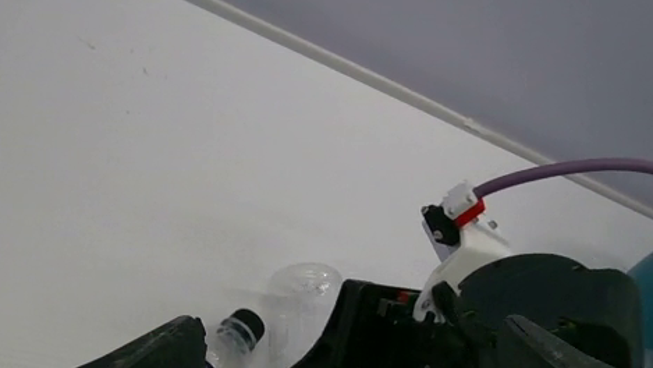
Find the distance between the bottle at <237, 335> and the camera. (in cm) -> That's 39.9 centimeters.
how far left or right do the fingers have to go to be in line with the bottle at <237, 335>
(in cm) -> Just about 9.3 centimeters left.
